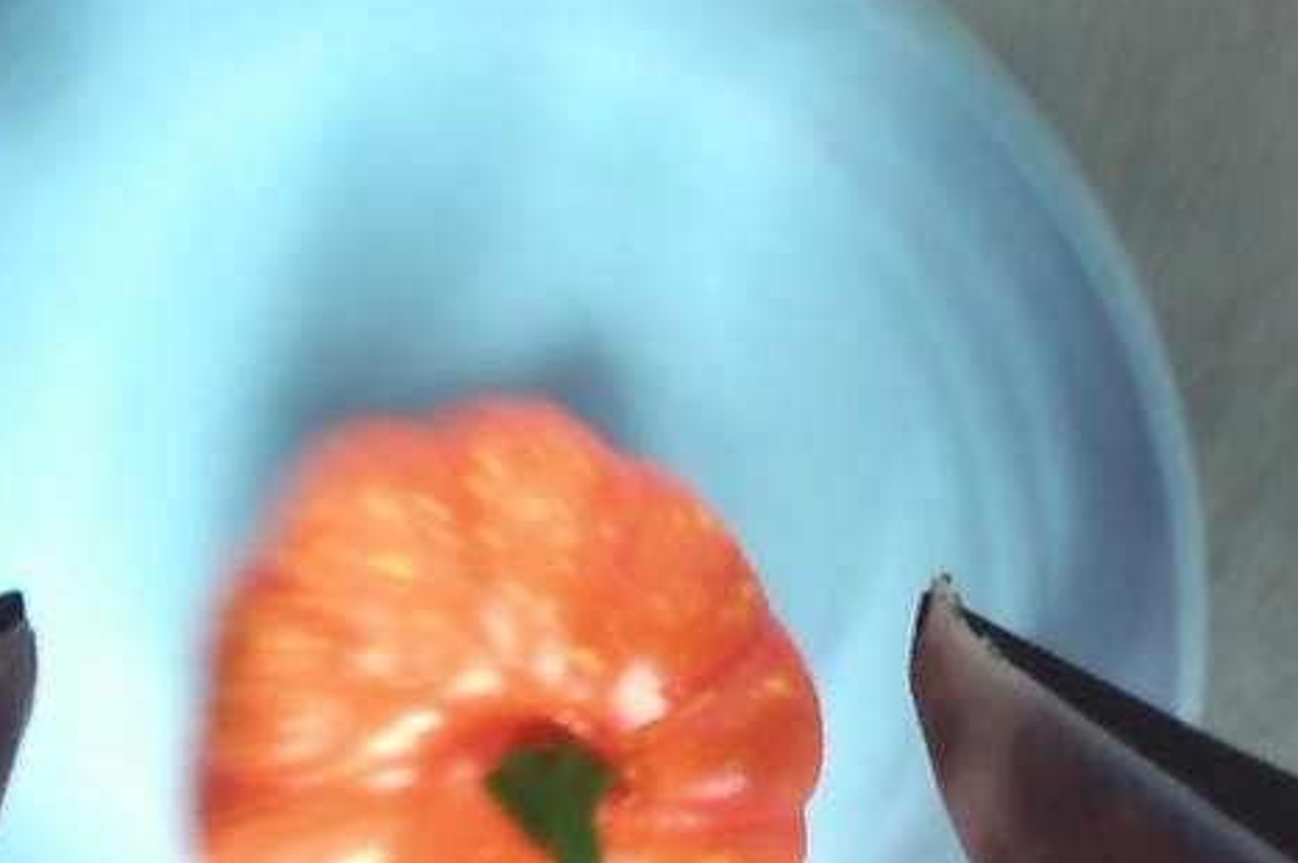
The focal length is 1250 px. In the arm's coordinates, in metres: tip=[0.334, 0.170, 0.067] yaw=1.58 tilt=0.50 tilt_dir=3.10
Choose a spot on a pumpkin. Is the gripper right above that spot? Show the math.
Pumpkin: at (499, 694)
Spot straight below the gripper: (477, 624)
Error right in the picture ≈ 0.003 m
Error up in the picture ≈ -0.007 m
Picture right, in the arm's axes = (cos(yaw), sin(yaw)) = (cos(1.58), sin(1.58)) = (-0.009, 1.000)
Picture up, in the arm's axes = (-sin(yaw), cos(yaw)) = (-1.000, -0.009)
Move = error right × picture right + error up × picture up = 0.003 × (-0.009, 1.000) + (-0.007) × (-1.000, -0.009) = (0.007, 0.003) m
Goal = tip + move = (0.334, 0.170) + (0.007, 0.003) = (0.341, 0.173) m
Length of the move = √(0.007² + 0.003²) = 0.008 m
Lined up (within 0.02 m)? 0.008 < 0.02, so yes
